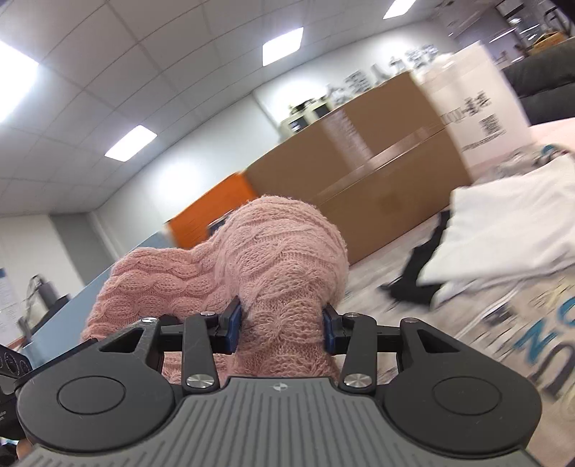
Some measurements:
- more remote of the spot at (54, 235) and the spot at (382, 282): the spot at (54, 235)
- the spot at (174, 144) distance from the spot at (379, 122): 4.06 meters
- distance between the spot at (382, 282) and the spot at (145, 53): 2.46 meters
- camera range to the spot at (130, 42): 1.43 meters
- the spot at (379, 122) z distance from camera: 0.45 meters
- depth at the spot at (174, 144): 3.84 meters
